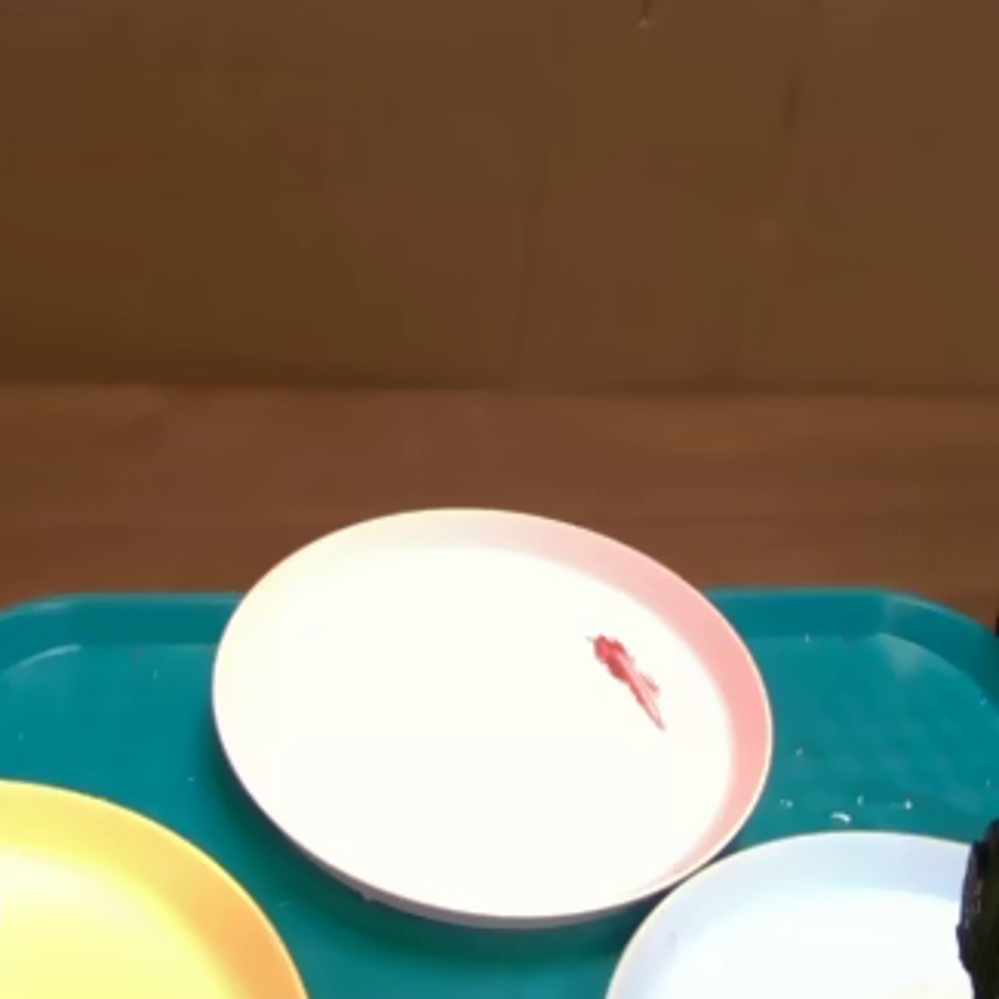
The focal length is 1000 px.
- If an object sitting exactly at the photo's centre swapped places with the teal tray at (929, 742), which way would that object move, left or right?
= right
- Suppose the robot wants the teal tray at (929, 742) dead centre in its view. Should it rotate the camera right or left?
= right
